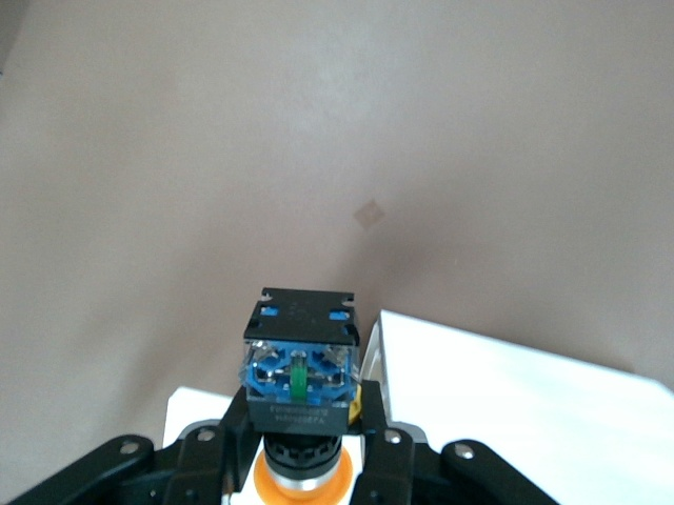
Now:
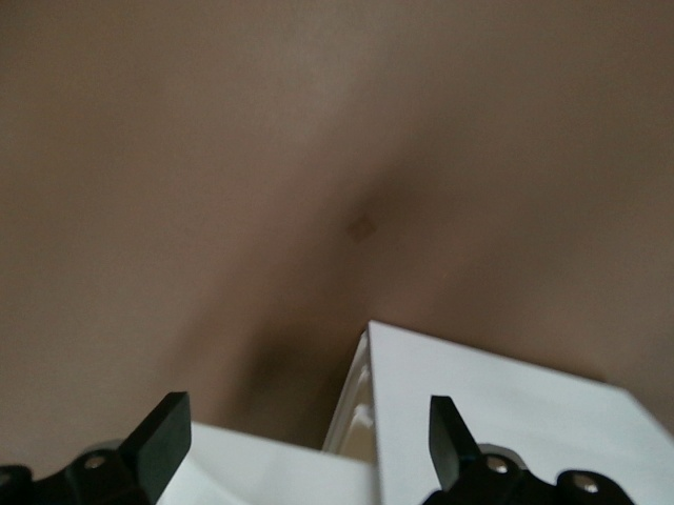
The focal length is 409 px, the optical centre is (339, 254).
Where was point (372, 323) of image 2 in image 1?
[384, 312]
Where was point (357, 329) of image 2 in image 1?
[369, 320]
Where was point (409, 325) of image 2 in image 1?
[422, 315]
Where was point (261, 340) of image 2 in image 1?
hidden
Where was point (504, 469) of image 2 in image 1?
on the gripper
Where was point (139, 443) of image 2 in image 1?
on the gripper
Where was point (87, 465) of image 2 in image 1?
on the gripper
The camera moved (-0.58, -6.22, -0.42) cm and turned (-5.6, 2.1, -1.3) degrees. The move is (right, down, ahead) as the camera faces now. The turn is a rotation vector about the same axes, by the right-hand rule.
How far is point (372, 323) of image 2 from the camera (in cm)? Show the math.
Match in image 1: (384, 312)
Lens distortion: small
Corrected for the turn = (384, 312) rotated by (5.6, -2.1, 1.3) degrees = (368, 272)
Disparity in y = 272 − 323 = -51 px
Pixels from centre = 272 − 254 = 18 px
Depth = (focal length × move down − pixels from centre × move ahead) ÷ disparity = (409 × (-6.22) − 18 × (-0.42)) ÷ (-51) = (-2543.98 − (-7.56)) ÷ (-51) = -2536.42 ÷ (-51) = 49.7 cm
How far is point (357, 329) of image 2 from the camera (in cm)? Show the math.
Match in image 1: (369, 320)
Lens distortion: small
Corrected for the turn = (369, 320) rotated by (5.6, -2.1, 1.3) degrees = (353, 280)
Disparity in y = 280 − 329 = -49 px
Pixels from centre = 280 − 254 = 26 px
Depth = (focal length × move down − pixels from centre × move ahead) ÷ disparity = (409 × (-6.22) − 26 × (-0.42)) ÷ (-49) = (-2543.98 − (-10.92)) ÷ (-49) = -2533.06 ÷ (-49) = 51.7 cm
